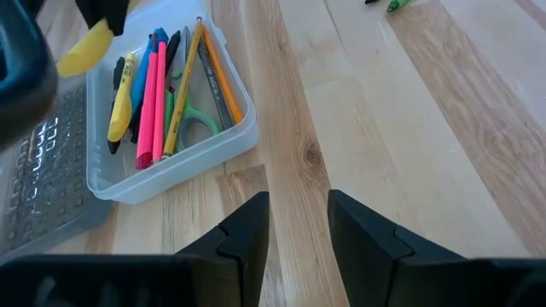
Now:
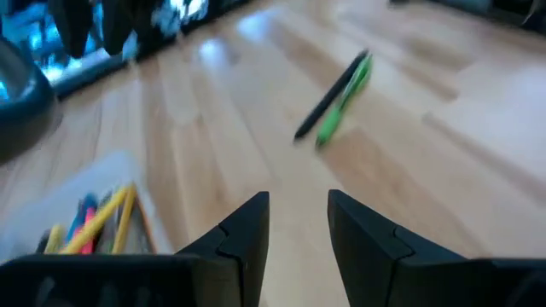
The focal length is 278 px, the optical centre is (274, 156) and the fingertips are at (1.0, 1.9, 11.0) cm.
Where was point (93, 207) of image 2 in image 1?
[164, 42]
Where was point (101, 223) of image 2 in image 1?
[173, 53]
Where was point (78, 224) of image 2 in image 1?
[150, 52]
